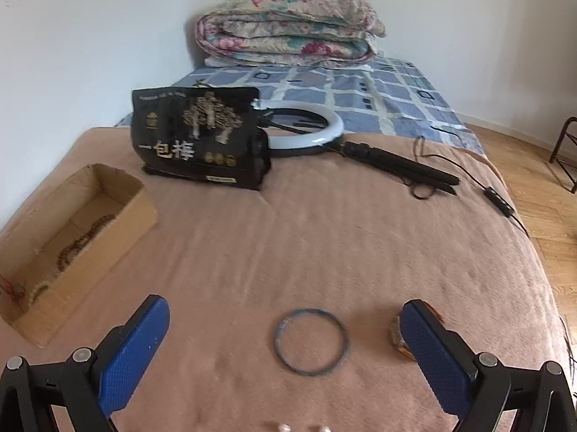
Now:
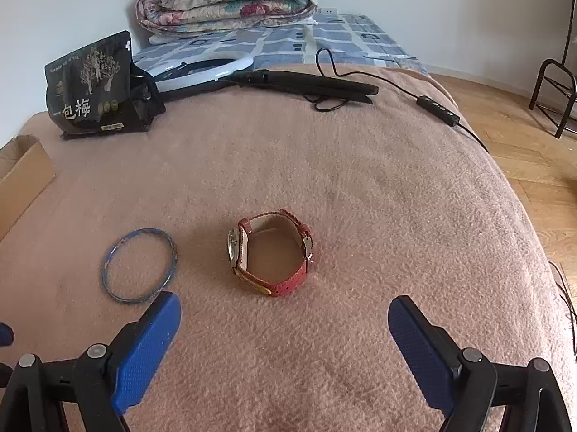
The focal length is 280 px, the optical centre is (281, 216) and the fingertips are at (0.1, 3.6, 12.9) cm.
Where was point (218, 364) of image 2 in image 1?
[391, 410]
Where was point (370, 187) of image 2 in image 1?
[466, 279]
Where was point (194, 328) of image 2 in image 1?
[372, 388]
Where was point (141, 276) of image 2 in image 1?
[320, 352]
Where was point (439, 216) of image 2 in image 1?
[505, 302]
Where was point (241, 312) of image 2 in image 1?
[402, 374]
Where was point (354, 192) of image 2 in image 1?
[457, 283]
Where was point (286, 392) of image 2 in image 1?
[430, 420]
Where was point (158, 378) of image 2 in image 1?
[345, 427]
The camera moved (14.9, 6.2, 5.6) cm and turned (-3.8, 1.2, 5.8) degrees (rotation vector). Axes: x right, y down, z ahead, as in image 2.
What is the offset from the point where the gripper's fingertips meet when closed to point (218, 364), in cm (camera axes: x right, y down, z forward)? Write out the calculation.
In image 1: (391, 410)
Lens distortion: too large to triangulate
Depth by eye ≈ 14.8 cm
Right of the camera ≈ -3.8 cm
Down from the camera ≈ 8.9 cm
From the fingertips = (right, down, depth) − fingertips = (-3.8, 8.9, 14.8) − (0.1, 3.6, 12.9) = (-3.9, 5.3, 1.9) cm
Between the fingers? no
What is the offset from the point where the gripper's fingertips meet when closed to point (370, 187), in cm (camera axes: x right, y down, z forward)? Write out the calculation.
In image 1: (466, 279)
Lens distortion: too large to triangulate
Depth by eye ≈ 23.8 cm
Right of the camera ≈ 7.9 cm
Down from the camera ≈ -2.6 cm
From the fingertips = (right, down, depth) − fingertips = (7.9, -2.6, 23.8) − (0.1, 3.6, 12.9) = (7.8, -6.2, 10.9) cm
Between the fingers? no
